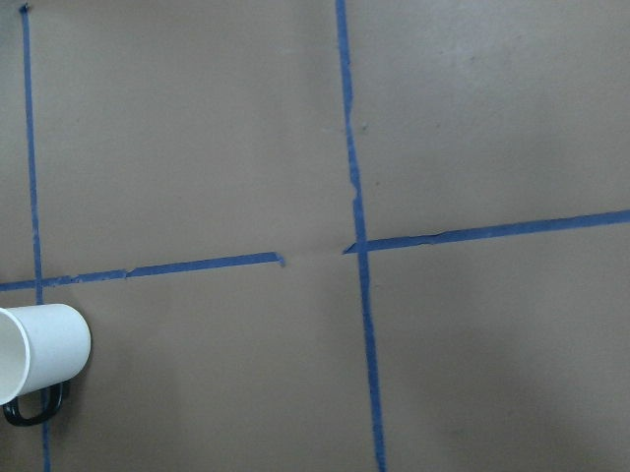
Input: Find the depth of pixel 143,362. Answer in a sentence.
Output: The distance from the camera to pixel 143,362 comes out to 50.5 centimetres.
Input: I want to know how far pixel 468,305 is from the camera. Answer in a sentence.
Output: The z-distance from the camera to pixel 468,305 is 40.8 centimetres.
Input: Distance of pixel 292,208 from the lens? Answer in a sentence.
Output: The camera sees pixel 292,208 at a depth of 46.3 centimetres.
Input: Pixel 86,402 — depth? Answer in a sentence.
Output: The distance from the camera to pixel 86,402 comes out to 52.5 centimetres.
Input: Compute the norm of the vector from pixel 143,362 to pixel 302,49. Answer in a sentence.
Output: In the real scene, pixel 143,362 and pixel 302,49 are separated by 38.0 centimetres, point to point.
Input: Give me the depth of pixel 302,49. Answer in a sentence.
Output: The distance between the lens and pixel 302,49 is 47.1 centimetres.
Input: Not the pixel distance, the real one: how far is pixel 457,306 from pixel 404,421? Answer in a sentence.
Output: In the real scene, pixel 457,306 and pixel 404,421 are separated by 11.7 centimetres, point to point.
Input: Less than 26 centimetres between the lens and pixel 404,421? True or false?
Output: false
